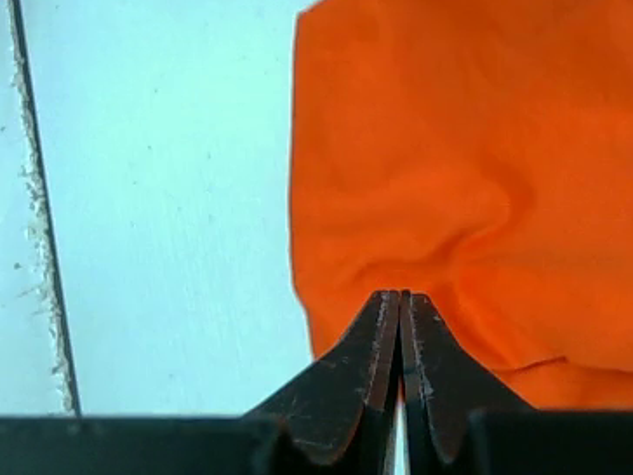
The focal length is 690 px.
<question>Does the extended centerline of the gripper come within 0.04 m of the folded orange-red t-shirt seen at column 543, row 160?</question>
<answer>No</answer>
<question>remaining TCP advance to the folded orange-red t-shirt seen at column 543, row 160 (metres)?</question>
<answer>0.103</answer>
